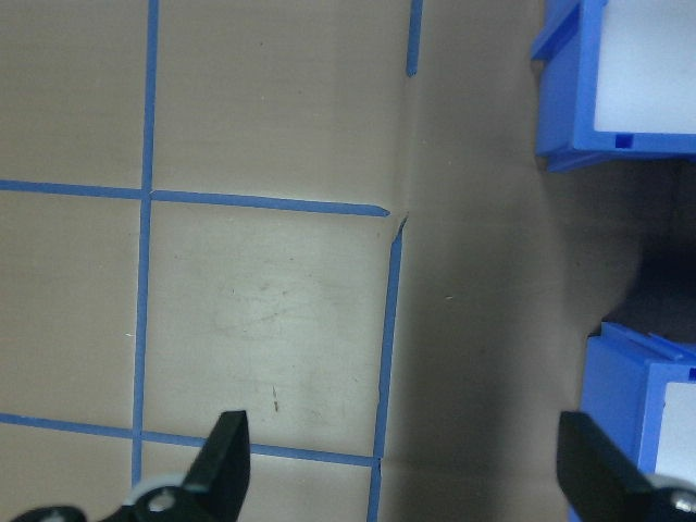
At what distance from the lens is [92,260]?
489 millimetres

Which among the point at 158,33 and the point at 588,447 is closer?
the point at 588,447

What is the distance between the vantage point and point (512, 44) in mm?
434

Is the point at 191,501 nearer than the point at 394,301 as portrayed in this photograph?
Yes

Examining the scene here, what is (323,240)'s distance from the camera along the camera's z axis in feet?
1.525

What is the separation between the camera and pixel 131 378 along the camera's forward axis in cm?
49.7

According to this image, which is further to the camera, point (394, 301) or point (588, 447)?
point (394, 301)

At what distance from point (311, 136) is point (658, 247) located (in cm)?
32.0

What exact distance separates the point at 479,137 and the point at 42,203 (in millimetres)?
419

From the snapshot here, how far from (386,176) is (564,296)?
0.628 ft

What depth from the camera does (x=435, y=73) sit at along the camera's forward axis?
0.443m

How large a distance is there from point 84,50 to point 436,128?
0.338 m

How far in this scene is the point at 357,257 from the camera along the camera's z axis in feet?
1.520

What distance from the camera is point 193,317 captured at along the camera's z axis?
19.07 inches

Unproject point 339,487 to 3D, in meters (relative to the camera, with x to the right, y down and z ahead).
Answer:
(-0.012, 0.218, 0.484)

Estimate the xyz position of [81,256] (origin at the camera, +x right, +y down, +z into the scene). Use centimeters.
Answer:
(-26.5, -0.5, 49.0)

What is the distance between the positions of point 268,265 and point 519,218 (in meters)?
0.232

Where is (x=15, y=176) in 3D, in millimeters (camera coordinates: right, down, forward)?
(-329, -83, 490)

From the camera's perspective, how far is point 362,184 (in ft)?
1.499

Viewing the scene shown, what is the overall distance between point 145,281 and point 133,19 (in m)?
0.245

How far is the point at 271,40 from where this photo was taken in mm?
454
